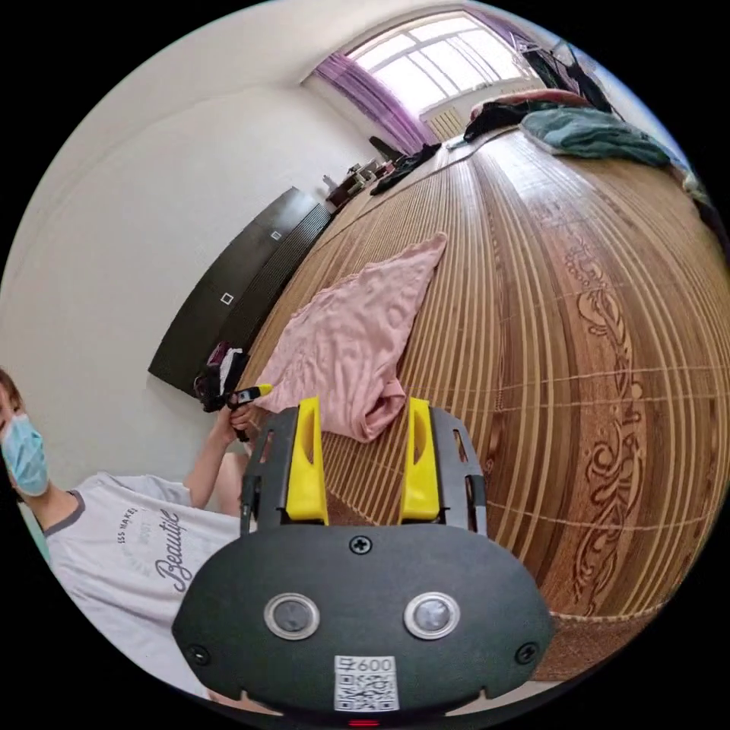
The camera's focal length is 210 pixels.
Range to the spot at pixel 193,336? (Unit: cm) 126.5 cm
Please compute the straight-line distance between the spot at pixel 528,243 and the spot at pixel 193,336. (Unit: cm) 183.1 cm
Between the spot at pixel 193,303 and the spot at pixel 550,302, which is at greater depth? the spot at pixel 193,303
Work out whether the spot at pixel 528,243 or the spot at pixel 492,504 is the more distant one. the spot at pixel 528,243
For this image, determine the depth of the spot at pixel 435,559. (Unit: cm) 3.9 cm
depth of the spot at pixel 488,329
(Unit: cm) 22.7 cm
